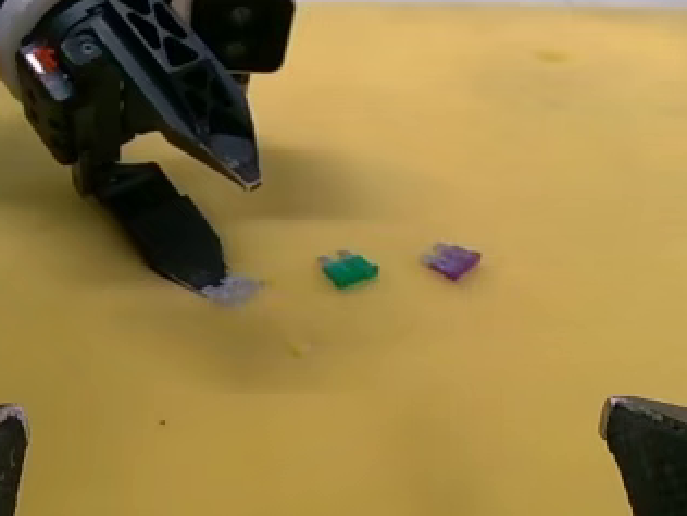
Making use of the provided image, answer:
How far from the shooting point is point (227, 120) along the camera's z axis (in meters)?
0.30

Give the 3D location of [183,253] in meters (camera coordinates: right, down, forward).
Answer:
(-0.063, -0.001, 0.334)

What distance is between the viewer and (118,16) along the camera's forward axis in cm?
29.7

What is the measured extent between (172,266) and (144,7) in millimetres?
94

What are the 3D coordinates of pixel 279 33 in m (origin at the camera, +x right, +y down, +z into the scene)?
(-0.028, -0.093, 0.370)

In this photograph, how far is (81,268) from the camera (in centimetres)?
32.4

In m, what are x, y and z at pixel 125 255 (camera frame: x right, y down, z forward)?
(-0.086, -0.001, 0.334)

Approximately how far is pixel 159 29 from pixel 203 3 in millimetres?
55

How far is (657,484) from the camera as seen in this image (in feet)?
0.31

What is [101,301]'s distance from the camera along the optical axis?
310 millimetres

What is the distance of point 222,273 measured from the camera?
1.085 ft

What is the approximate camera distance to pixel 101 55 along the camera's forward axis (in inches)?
11.66

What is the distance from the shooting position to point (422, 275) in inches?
13.69

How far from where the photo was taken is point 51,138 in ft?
1.08

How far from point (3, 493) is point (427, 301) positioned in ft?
0.83
